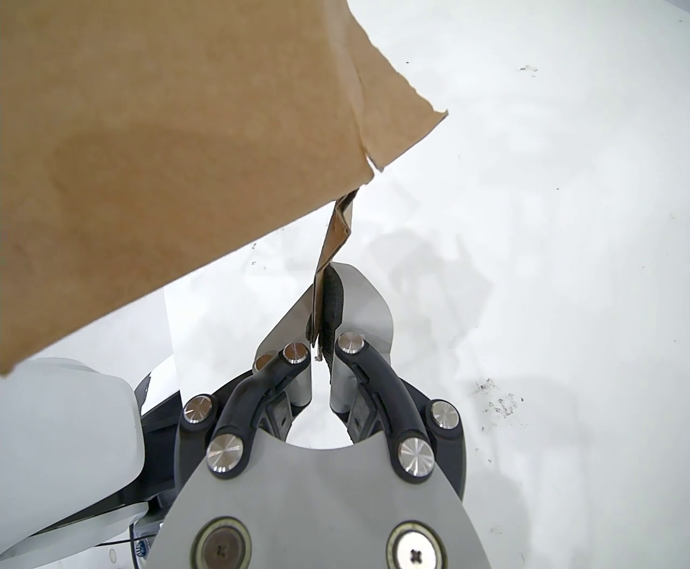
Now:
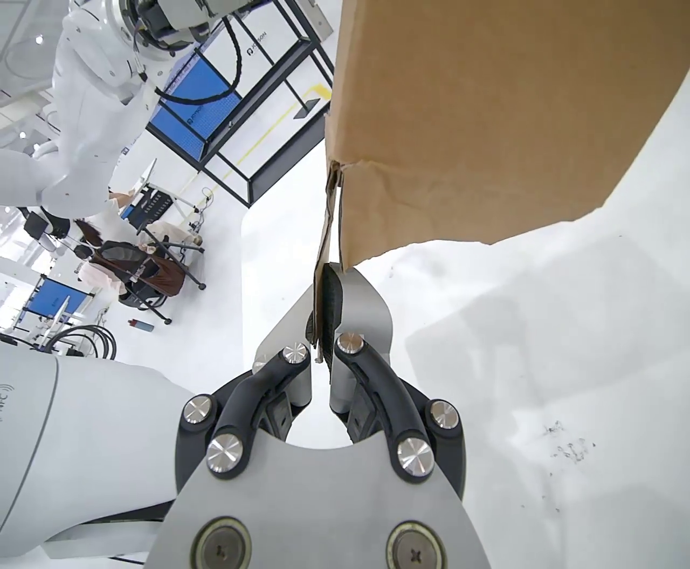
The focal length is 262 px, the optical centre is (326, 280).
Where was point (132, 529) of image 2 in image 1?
[81, 529]
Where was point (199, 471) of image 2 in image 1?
on the gripper
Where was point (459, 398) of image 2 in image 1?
[399, 363]
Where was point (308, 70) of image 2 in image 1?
out of view
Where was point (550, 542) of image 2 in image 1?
[484, 489]
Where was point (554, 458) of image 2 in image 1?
[486, 413]
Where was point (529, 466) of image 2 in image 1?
[464, 422]
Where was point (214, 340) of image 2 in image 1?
[145, 305]
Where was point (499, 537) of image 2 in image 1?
hidden
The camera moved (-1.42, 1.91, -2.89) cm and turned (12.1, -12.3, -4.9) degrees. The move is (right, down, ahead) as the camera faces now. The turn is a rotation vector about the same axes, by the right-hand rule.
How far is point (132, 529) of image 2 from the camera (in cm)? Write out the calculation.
In image 1: (81, 529)
Lens distortion: too large to triangulate
Estimated depth ~ 27.1 cm
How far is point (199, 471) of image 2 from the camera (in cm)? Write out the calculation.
In image 1: it moves with the camera, so can't triangulate
Estimated depth ~ 5.7 cm
